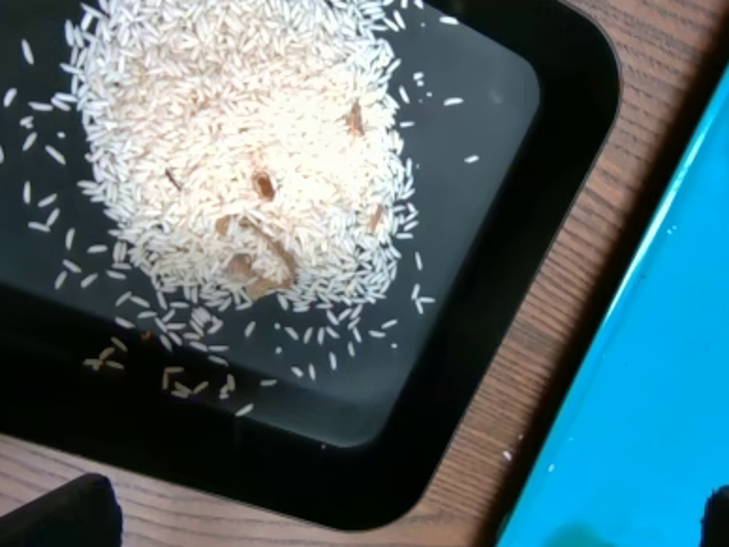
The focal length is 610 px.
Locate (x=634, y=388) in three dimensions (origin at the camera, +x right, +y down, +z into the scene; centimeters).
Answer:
(11.7, 5.0, 25.5)

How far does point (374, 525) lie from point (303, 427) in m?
0.051

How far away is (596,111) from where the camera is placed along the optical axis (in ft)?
0.628

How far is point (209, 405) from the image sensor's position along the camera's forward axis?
23.6 cm

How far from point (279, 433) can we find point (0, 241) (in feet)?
0.386

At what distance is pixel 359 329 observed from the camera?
23.5 centimetres

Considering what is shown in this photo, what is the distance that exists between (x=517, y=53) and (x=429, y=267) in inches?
3.26

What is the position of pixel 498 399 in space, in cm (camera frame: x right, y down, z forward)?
(5.7, 5.3, 25.2)

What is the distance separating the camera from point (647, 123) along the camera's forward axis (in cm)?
22.8

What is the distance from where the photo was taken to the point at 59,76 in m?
0.202

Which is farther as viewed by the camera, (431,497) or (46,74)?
(431,497)

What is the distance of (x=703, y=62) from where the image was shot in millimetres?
225

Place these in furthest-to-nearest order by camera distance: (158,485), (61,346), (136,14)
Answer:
1. (158,485)
2. (61,346)
3. (136,14)

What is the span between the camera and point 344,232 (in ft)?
0.731

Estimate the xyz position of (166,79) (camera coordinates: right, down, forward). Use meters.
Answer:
(-0.063, -0.062, 0.203)

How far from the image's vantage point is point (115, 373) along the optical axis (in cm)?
22.9

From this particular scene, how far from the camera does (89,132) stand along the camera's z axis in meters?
0.207

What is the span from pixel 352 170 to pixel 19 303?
0.124 m

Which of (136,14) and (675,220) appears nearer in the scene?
(136,14)

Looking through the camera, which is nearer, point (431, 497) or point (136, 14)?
point (136, 14)

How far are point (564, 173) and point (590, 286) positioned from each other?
0.211ft

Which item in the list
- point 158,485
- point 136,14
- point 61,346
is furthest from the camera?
point 158,485

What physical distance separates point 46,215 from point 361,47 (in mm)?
120
